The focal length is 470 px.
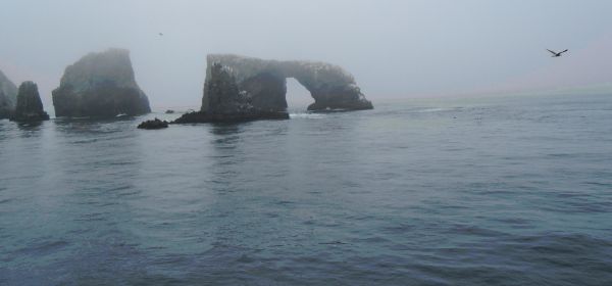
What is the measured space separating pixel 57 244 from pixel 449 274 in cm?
982

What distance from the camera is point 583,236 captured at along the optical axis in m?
11.4

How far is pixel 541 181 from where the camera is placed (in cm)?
1898

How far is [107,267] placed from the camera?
1047cm

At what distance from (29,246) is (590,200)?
16.6 m

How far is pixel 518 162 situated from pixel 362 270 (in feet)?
58.6

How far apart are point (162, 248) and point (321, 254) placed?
157 inches

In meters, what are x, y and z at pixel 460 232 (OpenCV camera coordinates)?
(3.96, 2.29, 12.09)

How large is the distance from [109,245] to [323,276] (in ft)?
19.9

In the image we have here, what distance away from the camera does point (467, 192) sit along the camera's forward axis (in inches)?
680

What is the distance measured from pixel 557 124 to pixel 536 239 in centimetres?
4521

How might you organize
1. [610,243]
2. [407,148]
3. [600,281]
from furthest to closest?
[407,148] > [610,243] > [600,281]

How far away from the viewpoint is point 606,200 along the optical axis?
15125 millimetres

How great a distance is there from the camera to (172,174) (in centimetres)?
2528

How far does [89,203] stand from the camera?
1767 cm

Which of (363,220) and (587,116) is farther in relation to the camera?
(587,116)

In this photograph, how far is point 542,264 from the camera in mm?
9727

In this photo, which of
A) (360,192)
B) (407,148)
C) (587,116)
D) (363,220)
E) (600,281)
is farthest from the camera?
(587,116)

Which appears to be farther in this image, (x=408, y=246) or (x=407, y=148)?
(x=407, y=148)

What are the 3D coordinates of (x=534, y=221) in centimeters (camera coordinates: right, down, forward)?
(629, 214, 1296)

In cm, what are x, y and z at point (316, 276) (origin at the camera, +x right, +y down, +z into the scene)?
(22, 267, 947)

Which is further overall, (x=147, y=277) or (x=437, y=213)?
(x=437, y=213)

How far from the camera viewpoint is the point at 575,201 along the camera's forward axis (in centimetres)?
1516
